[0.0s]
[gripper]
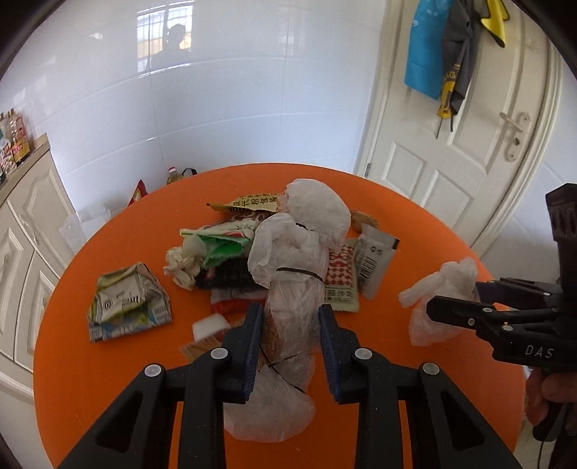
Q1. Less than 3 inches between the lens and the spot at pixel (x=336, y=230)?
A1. Nope

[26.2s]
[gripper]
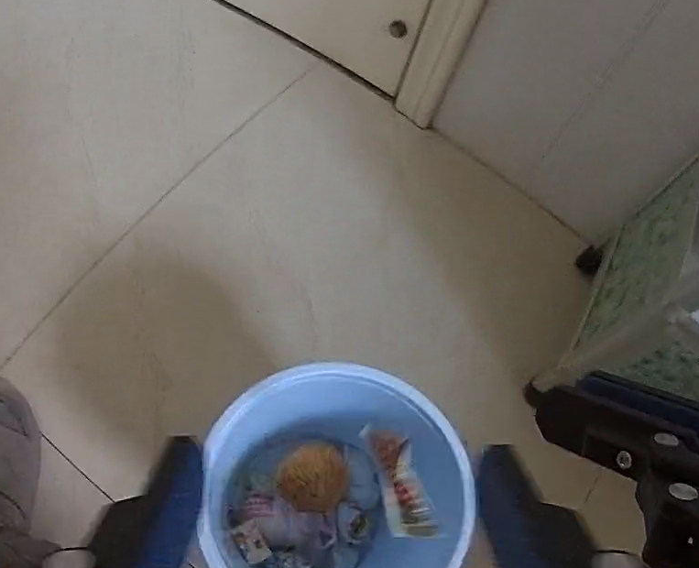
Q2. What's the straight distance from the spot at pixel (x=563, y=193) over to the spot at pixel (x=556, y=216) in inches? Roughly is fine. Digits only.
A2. 2

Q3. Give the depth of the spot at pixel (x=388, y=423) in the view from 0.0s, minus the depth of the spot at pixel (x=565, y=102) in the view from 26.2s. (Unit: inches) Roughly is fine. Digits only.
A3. -33

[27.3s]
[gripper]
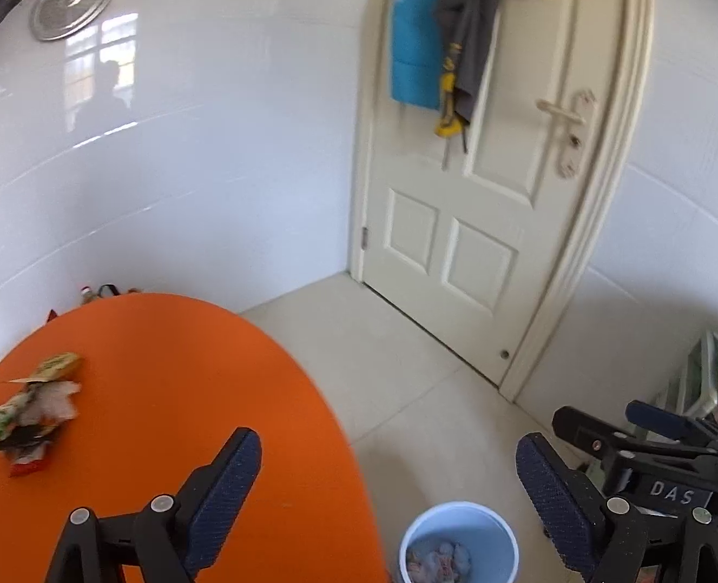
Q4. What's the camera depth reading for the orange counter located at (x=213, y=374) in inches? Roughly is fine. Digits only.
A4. 13

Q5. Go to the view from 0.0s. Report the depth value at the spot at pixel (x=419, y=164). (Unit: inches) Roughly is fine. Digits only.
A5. 44

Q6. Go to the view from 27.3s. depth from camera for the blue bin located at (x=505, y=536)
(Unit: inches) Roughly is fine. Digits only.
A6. 24

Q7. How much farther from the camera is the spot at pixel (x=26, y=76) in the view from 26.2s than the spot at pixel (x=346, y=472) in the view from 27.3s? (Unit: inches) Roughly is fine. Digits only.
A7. 27

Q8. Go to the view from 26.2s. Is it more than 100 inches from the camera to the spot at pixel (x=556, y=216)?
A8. Nope

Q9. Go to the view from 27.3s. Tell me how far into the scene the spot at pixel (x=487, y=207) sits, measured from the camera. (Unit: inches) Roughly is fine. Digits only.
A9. 42

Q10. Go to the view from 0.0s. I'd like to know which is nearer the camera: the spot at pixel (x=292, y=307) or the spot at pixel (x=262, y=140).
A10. spot at pixel (x=292, y=307)

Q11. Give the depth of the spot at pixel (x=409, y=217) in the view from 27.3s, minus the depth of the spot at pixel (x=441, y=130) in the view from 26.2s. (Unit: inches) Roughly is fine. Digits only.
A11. 11

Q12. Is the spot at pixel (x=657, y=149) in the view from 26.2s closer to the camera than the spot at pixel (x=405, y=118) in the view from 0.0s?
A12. Yep

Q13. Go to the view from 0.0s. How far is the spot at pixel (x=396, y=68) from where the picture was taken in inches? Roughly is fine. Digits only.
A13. 37

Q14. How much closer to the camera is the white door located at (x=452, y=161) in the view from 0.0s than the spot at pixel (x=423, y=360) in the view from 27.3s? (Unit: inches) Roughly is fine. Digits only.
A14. 16

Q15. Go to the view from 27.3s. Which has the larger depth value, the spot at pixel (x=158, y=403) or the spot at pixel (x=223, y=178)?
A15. spot at pixel (x=223, y=178)

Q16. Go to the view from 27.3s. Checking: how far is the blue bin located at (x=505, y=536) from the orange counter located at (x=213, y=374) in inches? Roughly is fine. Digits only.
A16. 30

